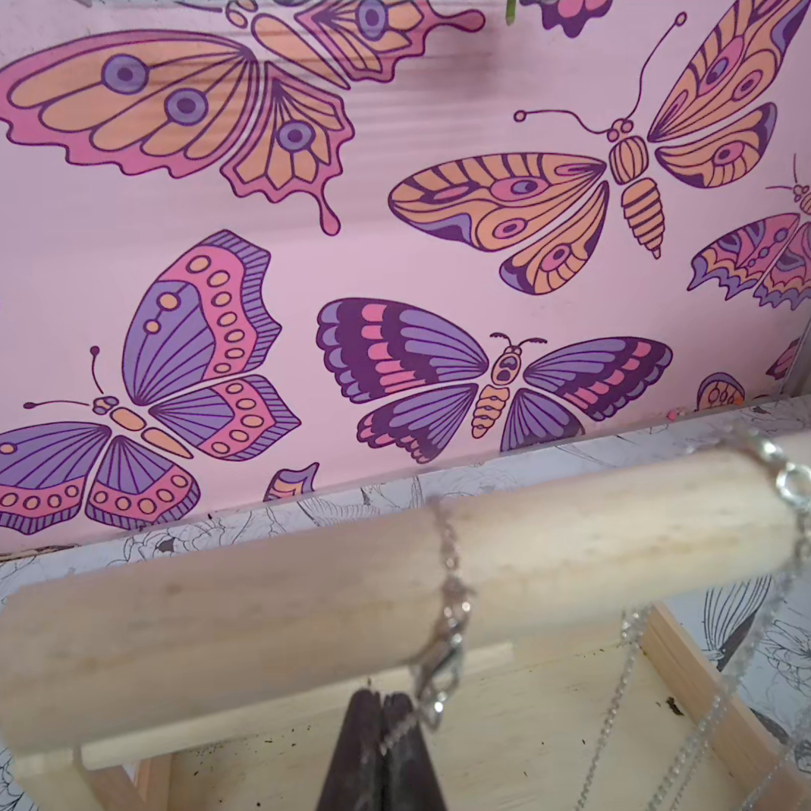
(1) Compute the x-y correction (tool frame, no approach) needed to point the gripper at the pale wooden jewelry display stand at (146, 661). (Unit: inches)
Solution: Left by 1.0 inches, up by 1.8 inches.
